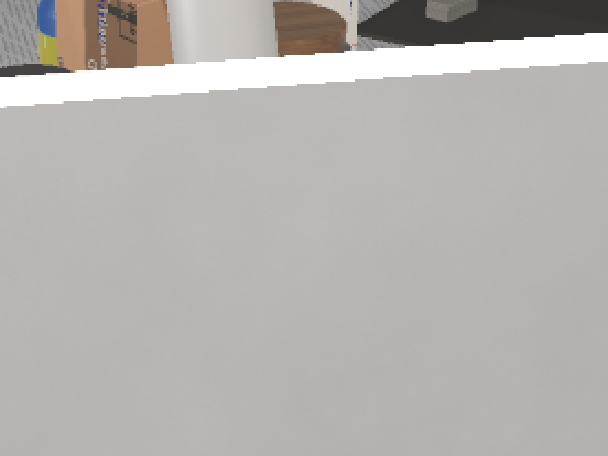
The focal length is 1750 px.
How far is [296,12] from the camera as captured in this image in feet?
3.943

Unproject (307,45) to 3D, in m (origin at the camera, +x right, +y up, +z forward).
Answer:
(0.002, 0.120, 1.154)

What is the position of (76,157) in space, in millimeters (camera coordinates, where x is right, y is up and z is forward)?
(-59, 18, 448)

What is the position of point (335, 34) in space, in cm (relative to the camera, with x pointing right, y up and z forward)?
(2.1, 12.8, 116.8)

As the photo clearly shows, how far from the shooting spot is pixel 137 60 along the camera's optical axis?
3.764 ft

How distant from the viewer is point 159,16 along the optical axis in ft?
3.765

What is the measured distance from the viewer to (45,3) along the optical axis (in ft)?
4.155

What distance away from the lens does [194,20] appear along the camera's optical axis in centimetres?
93.9

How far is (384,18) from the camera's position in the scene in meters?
2.229

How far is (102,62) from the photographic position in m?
1.177

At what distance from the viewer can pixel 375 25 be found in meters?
2.206

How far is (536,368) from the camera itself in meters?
0.512
